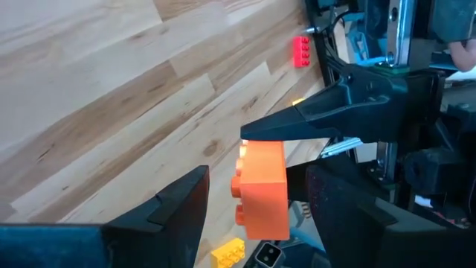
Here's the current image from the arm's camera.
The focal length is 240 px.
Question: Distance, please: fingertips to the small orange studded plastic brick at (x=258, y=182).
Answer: approx 0.4 in

